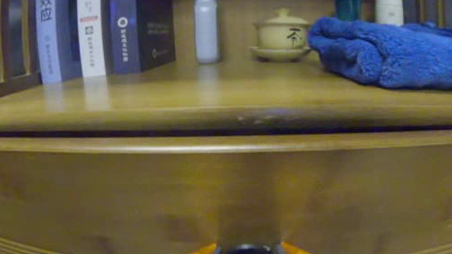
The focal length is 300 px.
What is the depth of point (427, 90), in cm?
20.4
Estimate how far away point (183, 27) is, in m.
0.472
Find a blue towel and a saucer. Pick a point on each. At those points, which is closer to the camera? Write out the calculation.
Blue towel: at (414, 54), depth ≈ 18.8 cm
Saucer: at (274, 54), depth ≈ 39.0 cm
Depths: 18.8 < 39.0
Closer to the camera: blue towel
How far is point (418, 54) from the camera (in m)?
0.188
